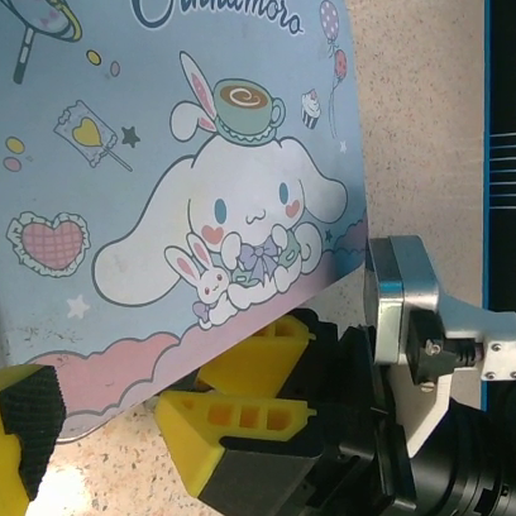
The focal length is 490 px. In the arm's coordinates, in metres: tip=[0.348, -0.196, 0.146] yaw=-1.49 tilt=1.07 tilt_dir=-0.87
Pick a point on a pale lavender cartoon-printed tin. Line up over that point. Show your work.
Pale lavender cartoon-printed tin: pixel (124, 137)
Where the gripper would land: (107, 351)
Offset right in the picture ≈ 0.003 m
Offset up in the picture ≈ 0.056 m
Picture right, in the arm's axes = (cos(yaw), sin(yaw)) = (cos(-1.49), sin(-1.49)) = (0.081, -0.997)
Picture up, in the arm's axes = (-sin(yaw), cos(yaw)) = (0.997, 0.081)
Move = offset right * picture right + offset up * picture up = 0.003 * (0.081, -0.997) + 0.056 * (0.997, 0.081) = (0.056, 0.002) m
New position = tip + move = (0.348, -0.196) + (0.056, 0.002) = (0.404, -0.194) m
Distance to move = sqrt(0.056^2 + 0.002^2) = 0.056 m
Lined up before moving (within 0.02 m)? 0.056 >= 0.02, so no
